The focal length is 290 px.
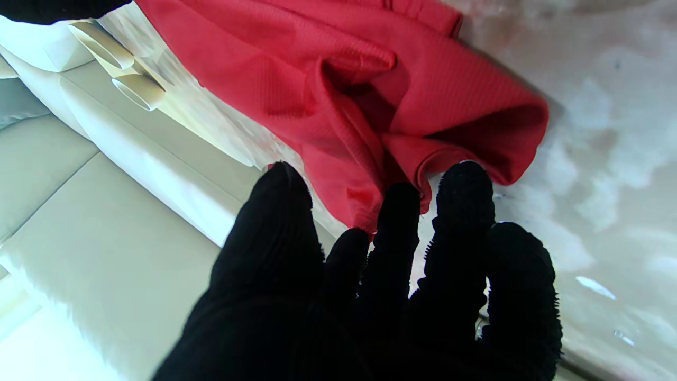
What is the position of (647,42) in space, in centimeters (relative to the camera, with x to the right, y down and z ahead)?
(8.0, -4.0, 7.4)

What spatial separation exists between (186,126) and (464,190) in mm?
652

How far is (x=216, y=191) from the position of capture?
1.802ft

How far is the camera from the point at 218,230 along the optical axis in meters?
0.51

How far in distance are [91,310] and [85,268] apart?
70mm

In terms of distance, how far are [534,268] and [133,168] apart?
667 millimetres

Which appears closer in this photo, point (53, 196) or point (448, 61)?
point (448, 61)

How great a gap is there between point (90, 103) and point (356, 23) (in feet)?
2.34

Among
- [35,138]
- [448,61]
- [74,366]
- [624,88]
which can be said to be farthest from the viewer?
[35,138]

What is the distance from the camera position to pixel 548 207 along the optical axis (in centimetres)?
13.3

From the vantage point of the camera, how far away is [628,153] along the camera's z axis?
0.10m

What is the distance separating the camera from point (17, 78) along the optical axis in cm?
60.3

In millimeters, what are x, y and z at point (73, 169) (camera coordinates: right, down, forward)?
(-509, -49, 539)

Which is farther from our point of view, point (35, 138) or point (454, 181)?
point (35, 138)

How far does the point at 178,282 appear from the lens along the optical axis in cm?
47.3

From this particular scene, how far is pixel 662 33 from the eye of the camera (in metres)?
0.07

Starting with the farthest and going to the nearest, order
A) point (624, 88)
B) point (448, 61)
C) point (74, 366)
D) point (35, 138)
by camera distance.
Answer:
1. point (35, 138)
2. point (74, 366)
3. point (448, 61)
4. point (624, 88)

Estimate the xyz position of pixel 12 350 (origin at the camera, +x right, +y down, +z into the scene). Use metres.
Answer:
(-0.493, 0.231, 0.419)

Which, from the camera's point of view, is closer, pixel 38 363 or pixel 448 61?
pixel 448 61

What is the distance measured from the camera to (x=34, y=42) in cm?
62.8

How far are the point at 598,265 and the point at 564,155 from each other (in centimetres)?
6.6

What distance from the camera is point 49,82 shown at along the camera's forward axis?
0.59m
